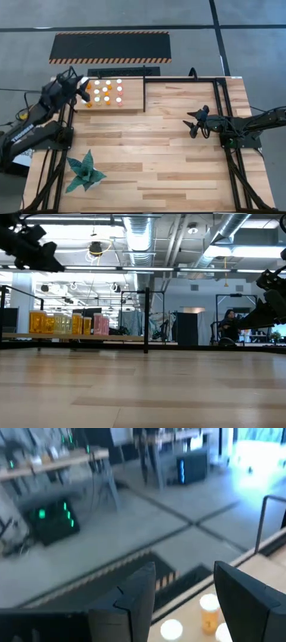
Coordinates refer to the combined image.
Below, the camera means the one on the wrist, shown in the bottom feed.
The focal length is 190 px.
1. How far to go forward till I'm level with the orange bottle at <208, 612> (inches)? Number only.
4.7
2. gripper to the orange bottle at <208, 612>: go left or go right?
right
